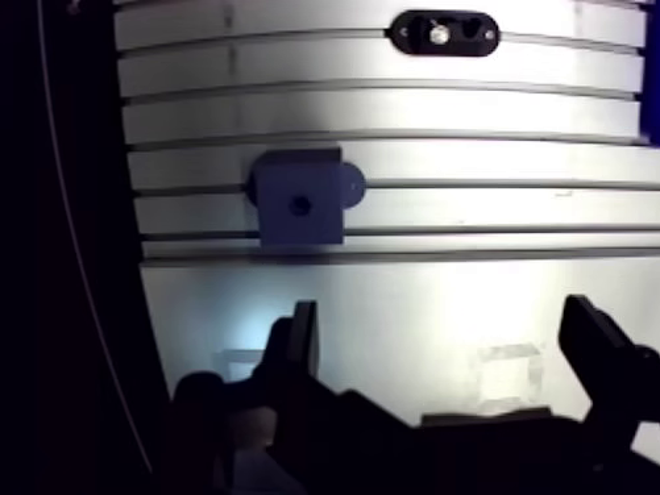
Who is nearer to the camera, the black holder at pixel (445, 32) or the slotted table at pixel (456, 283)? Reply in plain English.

the black holder

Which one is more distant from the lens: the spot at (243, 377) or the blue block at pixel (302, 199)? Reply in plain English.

The spot at (243, 377) lies farther out.

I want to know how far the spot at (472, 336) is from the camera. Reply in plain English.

546 mm.

